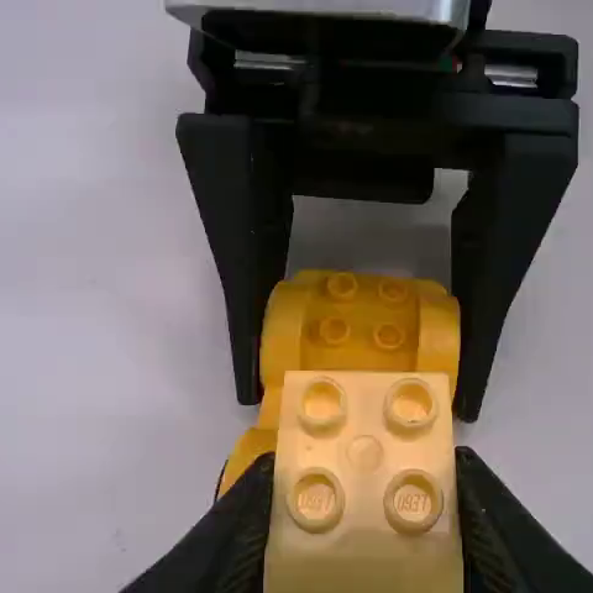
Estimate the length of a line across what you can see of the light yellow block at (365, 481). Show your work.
Real size ≈ 3.1 cm
Endpoints: (274, 481), (455, 481)
Apparent size = 455 − 274 = 181 px
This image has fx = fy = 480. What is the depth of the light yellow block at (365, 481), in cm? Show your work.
Depth = focal length × real size ÷ apparent size = 480 × 3.1 ÷ 181 = 8.2 cm
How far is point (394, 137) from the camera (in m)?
0.126
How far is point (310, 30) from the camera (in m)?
0.092
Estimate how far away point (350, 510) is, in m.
0.079
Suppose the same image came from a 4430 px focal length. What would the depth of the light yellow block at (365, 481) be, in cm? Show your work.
Depth = focal length × real size ÷ apparent size = 4430 × 3.1 ÷ 181 = 75.9 cm
